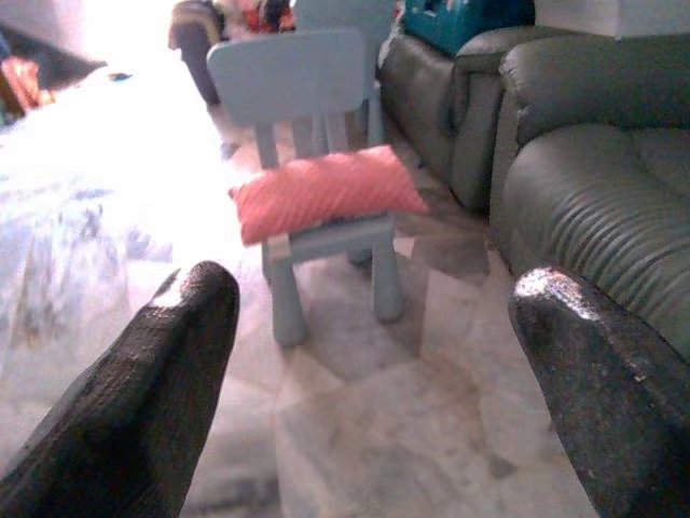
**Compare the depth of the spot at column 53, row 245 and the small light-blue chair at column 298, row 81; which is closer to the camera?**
small light-blue chair at column 298, row 81

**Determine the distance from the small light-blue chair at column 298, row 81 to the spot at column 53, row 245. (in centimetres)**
112.6

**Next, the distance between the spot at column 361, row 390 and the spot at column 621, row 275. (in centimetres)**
59.2

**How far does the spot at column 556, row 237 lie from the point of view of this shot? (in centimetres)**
84.2

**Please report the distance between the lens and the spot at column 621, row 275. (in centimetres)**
71.3

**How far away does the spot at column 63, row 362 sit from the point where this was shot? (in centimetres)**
114.3

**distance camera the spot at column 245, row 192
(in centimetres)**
102.9

